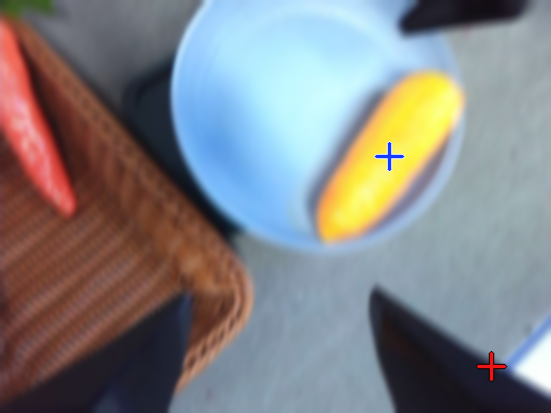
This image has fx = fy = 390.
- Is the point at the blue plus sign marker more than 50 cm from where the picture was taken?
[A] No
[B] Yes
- [A] No
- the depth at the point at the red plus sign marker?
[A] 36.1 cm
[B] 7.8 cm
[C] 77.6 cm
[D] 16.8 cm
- [B] 7.8 cm
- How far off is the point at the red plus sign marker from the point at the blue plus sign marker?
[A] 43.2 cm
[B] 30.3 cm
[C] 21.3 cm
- [C] 21.3 cm
